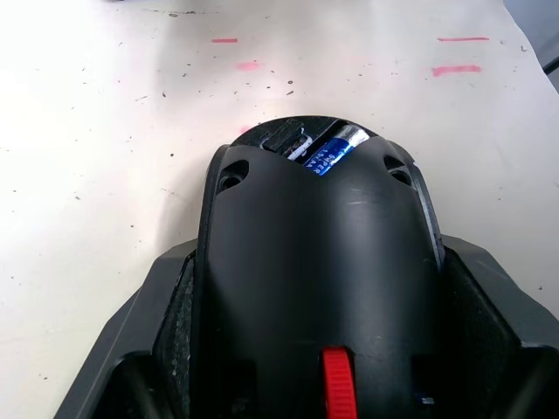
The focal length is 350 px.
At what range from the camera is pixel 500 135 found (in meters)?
0.12

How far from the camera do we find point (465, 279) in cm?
7.2

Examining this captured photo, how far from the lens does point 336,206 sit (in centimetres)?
8.2

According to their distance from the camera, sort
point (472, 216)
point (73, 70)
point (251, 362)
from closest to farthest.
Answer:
1. point (251, 362)
2. point (472, 216)
3. point (73, 70)

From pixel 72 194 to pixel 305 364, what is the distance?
3.65 inches

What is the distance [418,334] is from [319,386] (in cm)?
2.3

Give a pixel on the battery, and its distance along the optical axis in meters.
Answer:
(330, 152), 0.095 meters

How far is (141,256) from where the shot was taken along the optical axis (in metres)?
0.10

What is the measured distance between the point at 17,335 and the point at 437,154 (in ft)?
0.46

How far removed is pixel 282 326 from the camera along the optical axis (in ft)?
0.23

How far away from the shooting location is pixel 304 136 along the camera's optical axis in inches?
3.97

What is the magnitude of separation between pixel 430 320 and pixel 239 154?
0.06 meters

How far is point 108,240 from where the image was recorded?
0.10m

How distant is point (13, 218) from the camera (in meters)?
0.11

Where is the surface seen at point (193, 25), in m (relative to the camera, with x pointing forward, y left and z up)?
(0.153, 0.039, 0.084)

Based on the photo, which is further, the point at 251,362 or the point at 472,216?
the point at 472,216

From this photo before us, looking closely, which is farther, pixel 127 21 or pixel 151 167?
pixel 127 21

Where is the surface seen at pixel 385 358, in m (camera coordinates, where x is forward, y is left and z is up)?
(0.067, -0.021, -0.029)
